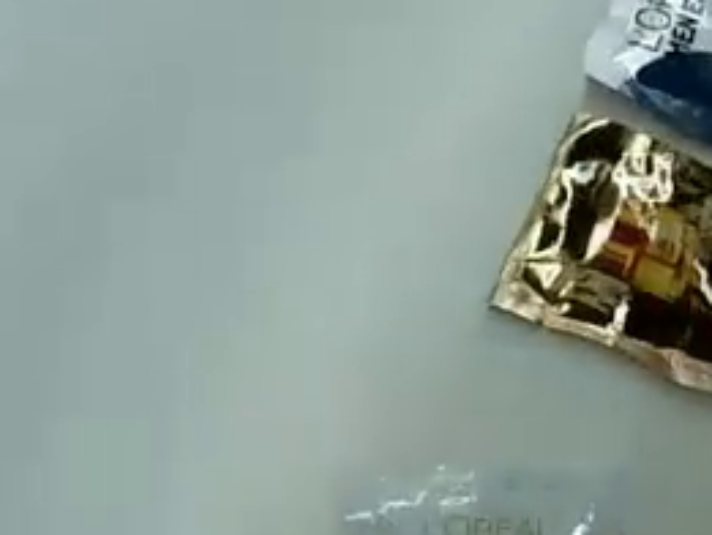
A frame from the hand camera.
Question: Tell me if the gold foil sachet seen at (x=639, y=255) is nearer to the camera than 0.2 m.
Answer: yep

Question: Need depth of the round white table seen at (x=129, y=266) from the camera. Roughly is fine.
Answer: 0.16 m

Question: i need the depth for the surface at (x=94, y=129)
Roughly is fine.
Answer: 0.19 m

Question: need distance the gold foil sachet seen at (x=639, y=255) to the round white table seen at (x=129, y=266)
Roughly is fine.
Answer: 0.14 m

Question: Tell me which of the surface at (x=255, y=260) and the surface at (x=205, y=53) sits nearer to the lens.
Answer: the surface at (x=255, y=260)

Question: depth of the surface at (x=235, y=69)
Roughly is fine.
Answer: 0.18 m

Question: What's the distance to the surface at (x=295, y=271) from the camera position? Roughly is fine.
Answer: 0.15 m

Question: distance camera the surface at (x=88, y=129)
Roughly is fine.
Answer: 0.19 m

